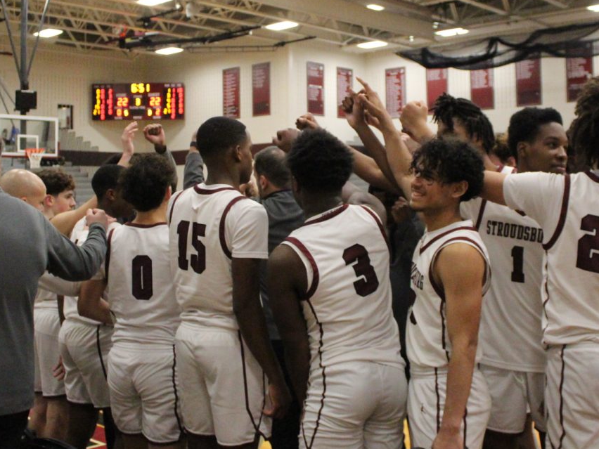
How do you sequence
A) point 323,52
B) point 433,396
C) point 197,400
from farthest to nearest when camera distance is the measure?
point 323,52 → point 197,400 → point 433,396

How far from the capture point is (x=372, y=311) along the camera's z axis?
2.47 metres

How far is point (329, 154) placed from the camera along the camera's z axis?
100 inches

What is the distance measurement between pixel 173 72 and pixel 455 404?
22.2m

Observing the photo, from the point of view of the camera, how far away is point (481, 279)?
223cm

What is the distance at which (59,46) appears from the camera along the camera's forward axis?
880 inches

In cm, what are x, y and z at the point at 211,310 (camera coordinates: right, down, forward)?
(-33, 32, 277)

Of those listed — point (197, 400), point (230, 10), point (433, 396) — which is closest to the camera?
point (433, 396)

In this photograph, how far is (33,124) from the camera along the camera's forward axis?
1711cm

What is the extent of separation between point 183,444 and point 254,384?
0.61 meters

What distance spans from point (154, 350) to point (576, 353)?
1636mm

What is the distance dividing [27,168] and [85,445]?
13.7 m

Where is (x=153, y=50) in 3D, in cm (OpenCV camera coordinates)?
(-405, -481, 2046)

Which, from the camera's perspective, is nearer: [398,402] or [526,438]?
[398,402]

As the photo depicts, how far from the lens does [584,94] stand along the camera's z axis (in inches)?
97.0

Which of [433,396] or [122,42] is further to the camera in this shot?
[122,42]

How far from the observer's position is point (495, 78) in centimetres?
1977

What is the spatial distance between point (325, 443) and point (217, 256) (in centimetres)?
80

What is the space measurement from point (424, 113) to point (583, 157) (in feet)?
2.31

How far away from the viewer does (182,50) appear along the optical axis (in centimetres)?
2103

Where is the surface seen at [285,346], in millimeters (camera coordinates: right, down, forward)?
(-47, 420, 2539)

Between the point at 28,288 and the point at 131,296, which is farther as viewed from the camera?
the point at 131,296

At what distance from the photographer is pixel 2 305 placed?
2.49 metres
